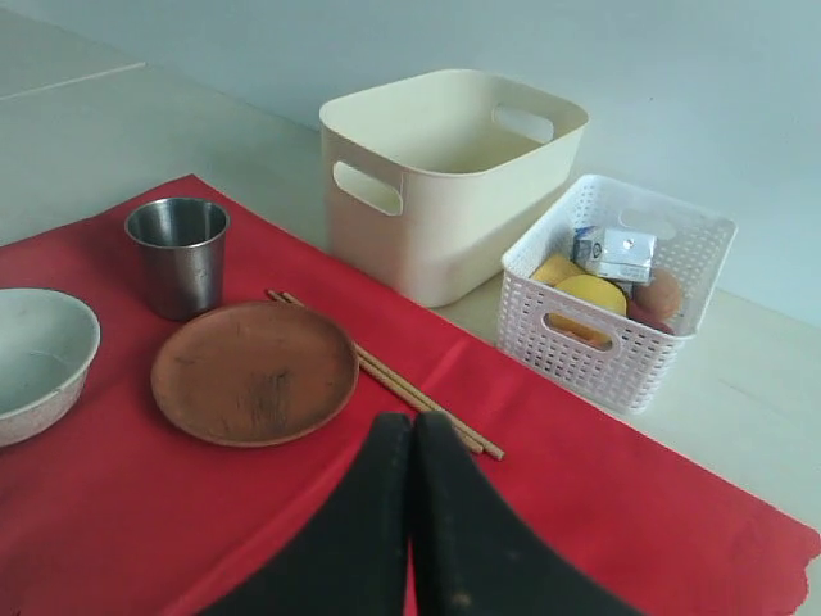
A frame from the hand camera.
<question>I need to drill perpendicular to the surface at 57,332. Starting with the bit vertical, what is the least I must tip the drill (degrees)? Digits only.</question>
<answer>58</answer>
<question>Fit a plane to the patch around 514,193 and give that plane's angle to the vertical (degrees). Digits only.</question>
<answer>5</answer>
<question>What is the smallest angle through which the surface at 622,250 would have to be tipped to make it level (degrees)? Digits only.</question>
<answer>55</answer>
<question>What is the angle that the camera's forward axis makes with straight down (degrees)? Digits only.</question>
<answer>52</answer>
